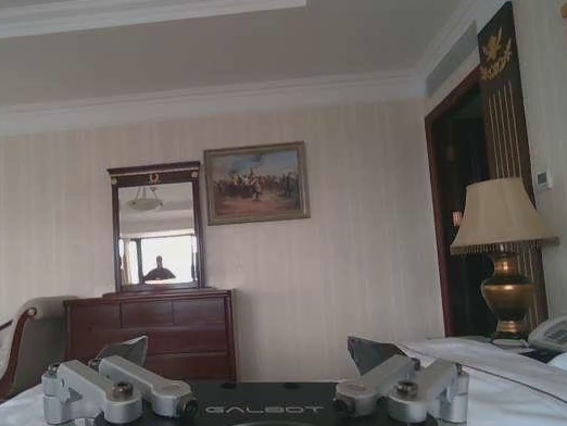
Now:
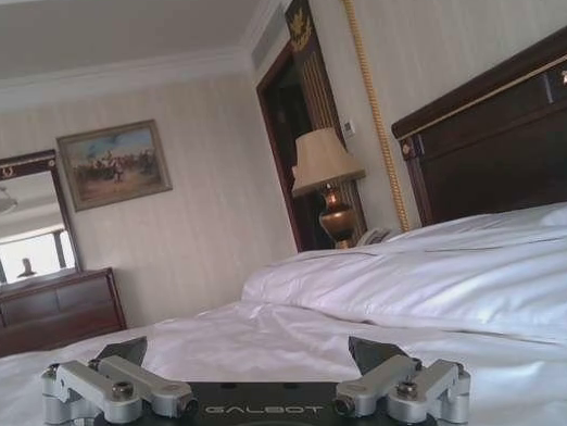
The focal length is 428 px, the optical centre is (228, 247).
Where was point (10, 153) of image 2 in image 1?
[159, 160]
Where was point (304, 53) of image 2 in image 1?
[496, 83]
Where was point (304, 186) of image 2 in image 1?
[468, 245]
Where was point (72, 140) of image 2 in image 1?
[217, 154]
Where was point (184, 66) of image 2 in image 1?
[345, 89]
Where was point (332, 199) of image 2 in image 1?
[504, 266]
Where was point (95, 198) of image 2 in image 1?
[229, 214]
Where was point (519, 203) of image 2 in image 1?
out of view
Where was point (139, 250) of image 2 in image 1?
[263, 276]
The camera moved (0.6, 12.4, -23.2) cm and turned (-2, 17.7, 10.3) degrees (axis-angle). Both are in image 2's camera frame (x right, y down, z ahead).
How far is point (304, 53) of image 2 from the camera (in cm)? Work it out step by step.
In image 1: (496, 83)
Lens distortion: small
Without the rotation = (496, 83) rotated by (2, -17.7, -10.3) degrees = (311, 56)
Parallax in x = 311 - 304 = 7 px, too small to triangulate
Depth by eye ≈ 277.5 cm
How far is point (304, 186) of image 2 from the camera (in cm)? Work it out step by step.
In image 1: (468, 245)
Lens distortion: small
Without the rotation = (468, 245) rotated by (2, -17.7, -10.3) degrees = (312, 204)
Parallax in y = 204 - 186 = 18 px
Pixels from centre = 204 - 247 = -43 px
Depth = (focal length × move down - pixels from centre × move ahead) / parallax = (428 × 12.4 - (-43) × (-23.2)) / 18 = (5307.2 - 997.6) / 18 = 4309.6 / 18 = 239.4 cm
